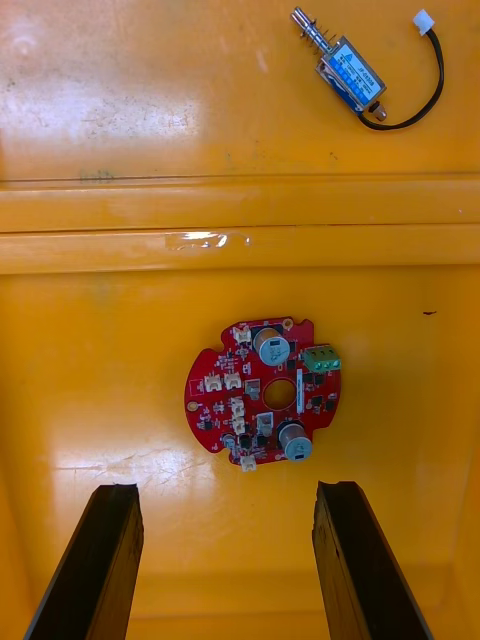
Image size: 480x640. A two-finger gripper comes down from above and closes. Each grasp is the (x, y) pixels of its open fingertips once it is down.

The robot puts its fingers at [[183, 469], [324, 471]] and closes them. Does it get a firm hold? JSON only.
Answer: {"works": false, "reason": "slips"}

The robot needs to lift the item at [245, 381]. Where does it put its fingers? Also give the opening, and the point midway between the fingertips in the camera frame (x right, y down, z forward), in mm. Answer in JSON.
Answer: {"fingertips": [[283, 307], [315, 444]], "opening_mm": 90, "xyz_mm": [40, 40, 226]}

